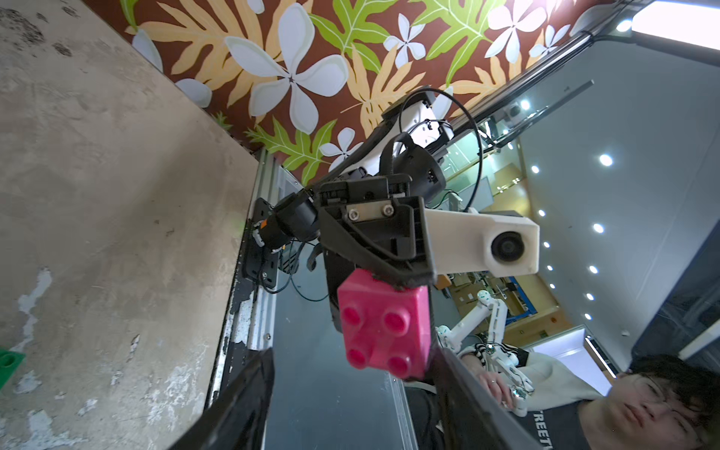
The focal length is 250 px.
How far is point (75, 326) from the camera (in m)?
0.24
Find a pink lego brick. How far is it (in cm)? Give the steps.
Pixel: (383, 314)
Endpoints: (373, 367), (391, 286)
Apparent size = √((391 − 373)² + (367 − 286)²) = 83 px
Physical size ≈ 3.2 cm
Distance from the camera = focal length × physical size ÷ apparent size = 250 × 3.2 ÷ 83 = 9.6 cm
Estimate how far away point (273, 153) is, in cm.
74.1
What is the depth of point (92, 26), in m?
0.42
